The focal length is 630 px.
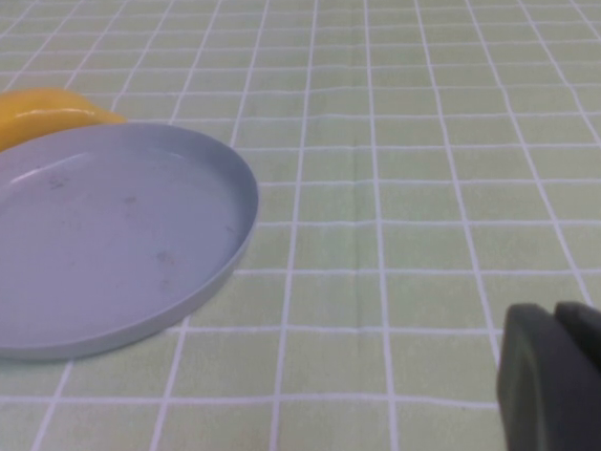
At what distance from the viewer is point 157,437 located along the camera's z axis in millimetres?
260

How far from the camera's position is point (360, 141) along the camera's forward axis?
1.435 ft

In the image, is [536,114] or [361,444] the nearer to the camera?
[361,444]

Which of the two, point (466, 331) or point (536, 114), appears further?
point (536, 114)

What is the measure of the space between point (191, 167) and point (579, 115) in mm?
278

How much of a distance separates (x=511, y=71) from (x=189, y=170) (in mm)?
279

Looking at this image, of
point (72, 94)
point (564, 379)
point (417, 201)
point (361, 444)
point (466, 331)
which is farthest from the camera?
point (72, 94)

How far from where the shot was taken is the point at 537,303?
317 millimetres

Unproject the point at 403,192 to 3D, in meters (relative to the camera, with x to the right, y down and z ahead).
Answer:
(0.063, -0.020, 0.389)

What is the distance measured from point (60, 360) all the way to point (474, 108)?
1.091 feet

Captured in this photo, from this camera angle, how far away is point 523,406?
0.105m

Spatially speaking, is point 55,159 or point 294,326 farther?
point 55,159

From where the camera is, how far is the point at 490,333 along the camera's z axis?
0.302 meters

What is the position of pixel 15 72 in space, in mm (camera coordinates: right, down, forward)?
(-250, -134, 560)

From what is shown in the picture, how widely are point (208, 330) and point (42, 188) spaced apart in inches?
6.50

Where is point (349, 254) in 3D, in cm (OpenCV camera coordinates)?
(2.7, 1.6, 34.5)

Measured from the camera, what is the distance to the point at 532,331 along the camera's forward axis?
0.336ft

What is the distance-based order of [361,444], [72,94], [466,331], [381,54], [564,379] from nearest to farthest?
[564,379]
[361,444]
[466,331]
[72,94]
[381,54]

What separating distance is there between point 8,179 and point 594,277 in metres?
0.344

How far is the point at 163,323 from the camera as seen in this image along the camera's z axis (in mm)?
300

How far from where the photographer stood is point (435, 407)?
271mm

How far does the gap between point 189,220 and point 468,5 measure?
409mm

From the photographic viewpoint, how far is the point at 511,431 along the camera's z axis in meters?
0.112
